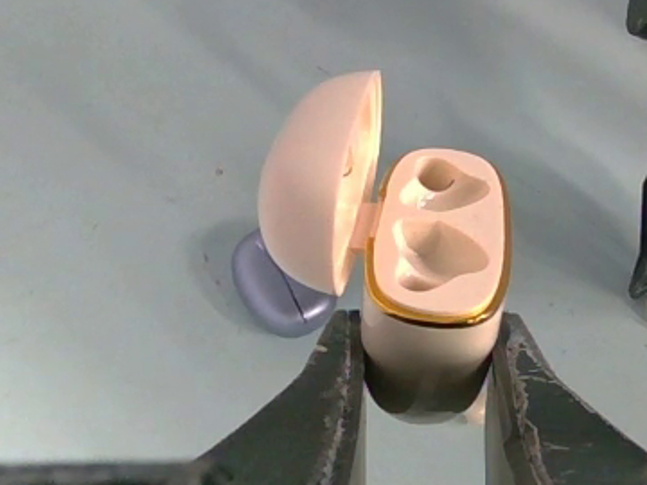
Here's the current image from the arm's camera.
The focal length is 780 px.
Estimate how far from the lens the spot at [547, 167] is. Answer in millimetres. Use a full sentence.
The spot at [547, 167] is at a depth of 504 mm.
Let me know the depth of the spot at [498, 369]. Answer in millimetres. Use a full sentence.
The spot at [498, 369] appears at a camera distance of 111 mm.
Estimate how far the spot at [547, 167] lies from the spot at [26, 121] in the physical scene. Answer in millimetres. Use a full sentence.
The distance of the spot at [26, 121] from the spot at [547, 167] is about 320 mm.
Distance of the spot at [322, 439] from the lens in millimetres? Use a full sentence.
Relative to the camera, the spot at [322, 439] sits at a depth of 90 mm.
